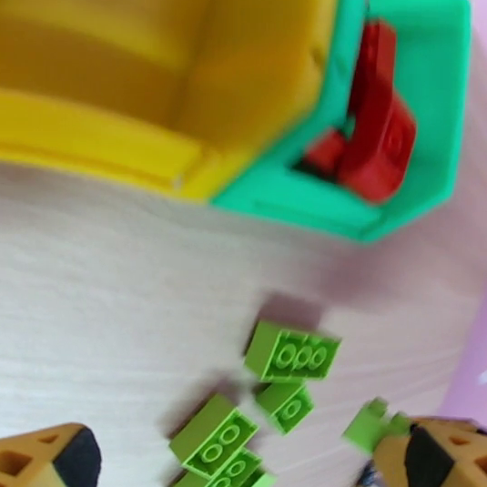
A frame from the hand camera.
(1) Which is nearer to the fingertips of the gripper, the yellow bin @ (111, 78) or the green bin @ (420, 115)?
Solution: yellow bin
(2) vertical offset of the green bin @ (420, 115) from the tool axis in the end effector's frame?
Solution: 7.2 cm up
